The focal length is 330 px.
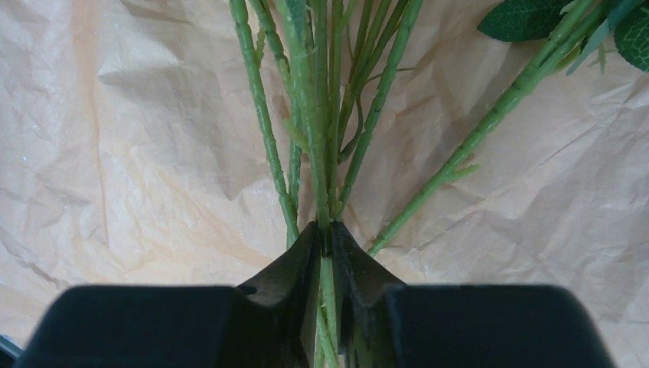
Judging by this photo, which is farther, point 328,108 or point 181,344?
point 328,108

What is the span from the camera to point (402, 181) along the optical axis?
154 millimetres

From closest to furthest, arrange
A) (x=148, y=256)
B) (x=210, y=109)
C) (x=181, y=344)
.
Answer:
(x=181, y=344) → (x=210, y=109) → (x=148, y=256)

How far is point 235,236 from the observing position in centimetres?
19.1

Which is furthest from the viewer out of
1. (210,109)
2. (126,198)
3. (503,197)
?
(126,198)

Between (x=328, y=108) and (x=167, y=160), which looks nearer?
(x=328, y=108)

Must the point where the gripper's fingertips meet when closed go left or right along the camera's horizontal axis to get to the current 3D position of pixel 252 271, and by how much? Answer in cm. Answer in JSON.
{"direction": "left", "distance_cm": 4.5}

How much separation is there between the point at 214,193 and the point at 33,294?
0.604 feet

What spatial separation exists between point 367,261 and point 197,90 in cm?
13.0

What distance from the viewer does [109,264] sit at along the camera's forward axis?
0.225 metres

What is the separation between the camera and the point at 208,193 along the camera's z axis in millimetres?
179

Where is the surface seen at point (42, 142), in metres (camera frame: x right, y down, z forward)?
(-0.171, -0.027, 0.196)

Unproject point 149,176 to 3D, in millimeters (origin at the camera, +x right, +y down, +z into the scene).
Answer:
(-99, -6, 183)

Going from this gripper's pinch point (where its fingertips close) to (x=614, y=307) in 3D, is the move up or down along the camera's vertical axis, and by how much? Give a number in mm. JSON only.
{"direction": "down", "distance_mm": 27}

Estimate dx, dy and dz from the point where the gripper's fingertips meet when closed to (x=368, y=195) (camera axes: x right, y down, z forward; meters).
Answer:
(0.021, -0.014, 0.013)

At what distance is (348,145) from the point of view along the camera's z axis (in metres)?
0.149

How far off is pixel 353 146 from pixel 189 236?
119mm

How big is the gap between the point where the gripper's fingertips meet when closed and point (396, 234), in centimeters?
3.7

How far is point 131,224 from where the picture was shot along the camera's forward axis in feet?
0.675

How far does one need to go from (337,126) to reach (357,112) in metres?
0.018

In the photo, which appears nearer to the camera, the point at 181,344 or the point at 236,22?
the point at 181,344

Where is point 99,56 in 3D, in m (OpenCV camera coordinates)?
(-0.115, -0.067, 0.166)

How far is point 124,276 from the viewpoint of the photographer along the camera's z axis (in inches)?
9.04

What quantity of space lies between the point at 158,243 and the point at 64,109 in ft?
0.305

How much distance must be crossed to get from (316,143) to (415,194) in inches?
2.24

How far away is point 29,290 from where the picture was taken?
0.240 m

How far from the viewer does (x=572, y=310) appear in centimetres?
3.1
